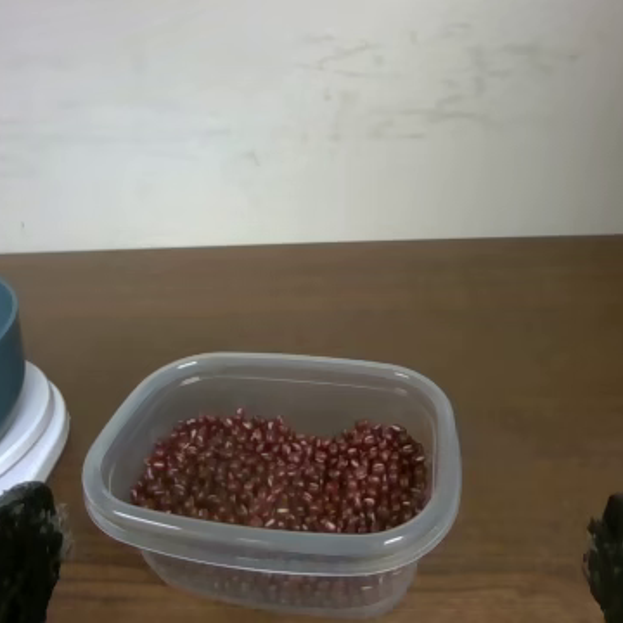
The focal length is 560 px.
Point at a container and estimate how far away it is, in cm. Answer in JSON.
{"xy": [270, 570], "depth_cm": 20.1}
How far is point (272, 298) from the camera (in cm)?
51.9
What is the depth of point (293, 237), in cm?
62.9
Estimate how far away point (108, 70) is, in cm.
54.2
